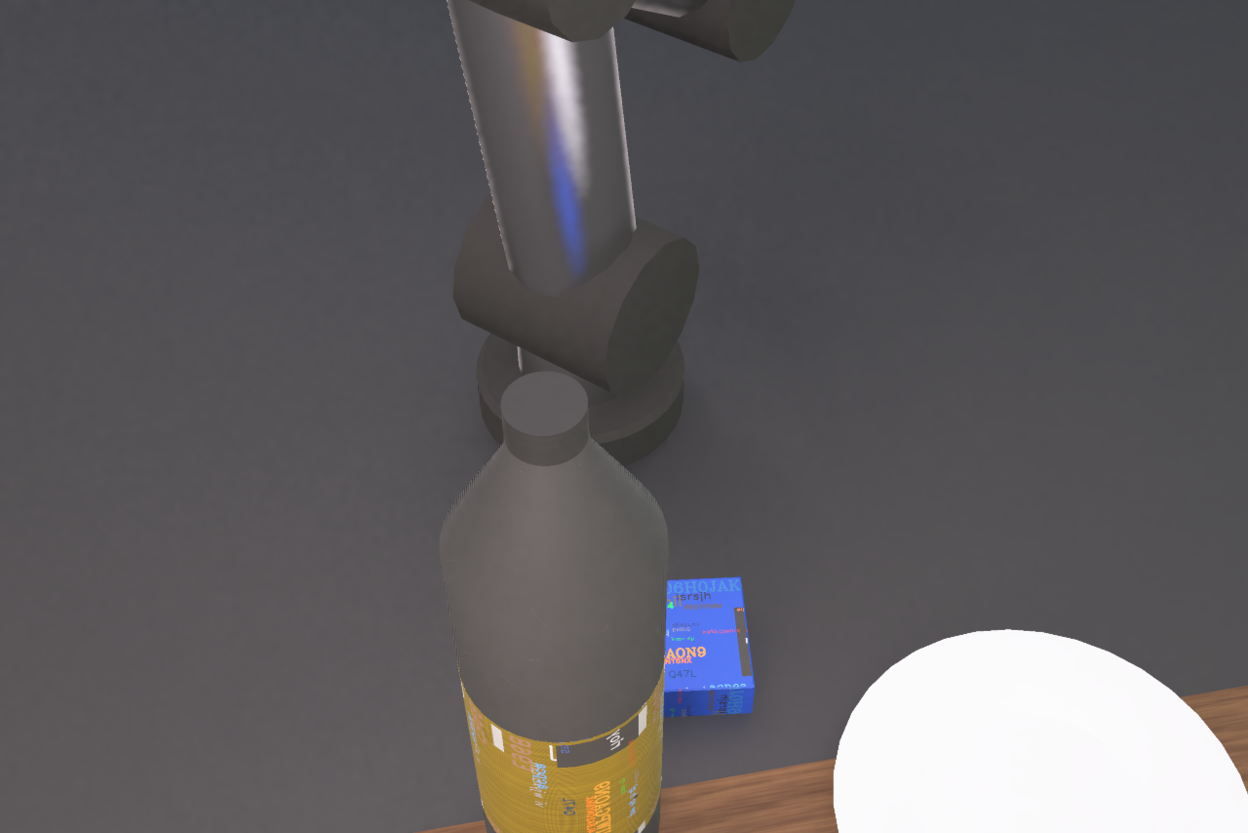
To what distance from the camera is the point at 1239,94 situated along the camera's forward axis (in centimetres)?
112.5

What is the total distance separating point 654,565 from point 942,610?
12.69 inches

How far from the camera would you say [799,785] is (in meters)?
0.736

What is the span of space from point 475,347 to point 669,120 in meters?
0.277

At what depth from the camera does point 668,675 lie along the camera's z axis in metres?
0.749

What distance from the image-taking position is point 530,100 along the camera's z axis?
673 mm

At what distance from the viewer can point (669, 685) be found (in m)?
0.745

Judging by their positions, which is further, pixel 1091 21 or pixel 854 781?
pixel 1091 21

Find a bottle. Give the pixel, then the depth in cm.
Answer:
(559, 622), 52.0 cm

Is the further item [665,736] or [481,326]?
[481,326]

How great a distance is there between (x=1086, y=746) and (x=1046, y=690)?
0.035 meters

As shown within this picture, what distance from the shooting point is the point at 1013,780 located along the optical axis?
0.733 meters

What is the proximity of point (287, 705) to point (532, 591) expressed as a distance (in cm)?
30.7

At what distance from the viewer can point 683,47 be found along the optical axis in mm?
1171

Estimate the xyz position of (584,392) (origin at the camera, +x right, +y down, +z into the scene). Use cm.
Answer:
(-1.4, -0.8, 49.6)

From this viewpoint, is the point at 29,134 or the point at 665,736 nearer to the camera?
the point at 665,736

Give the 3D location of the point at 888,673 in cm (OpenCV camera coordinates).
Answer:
(14.0, 13.6, 76.2)

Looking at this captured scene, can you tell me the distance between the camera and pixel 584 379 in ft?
2.779
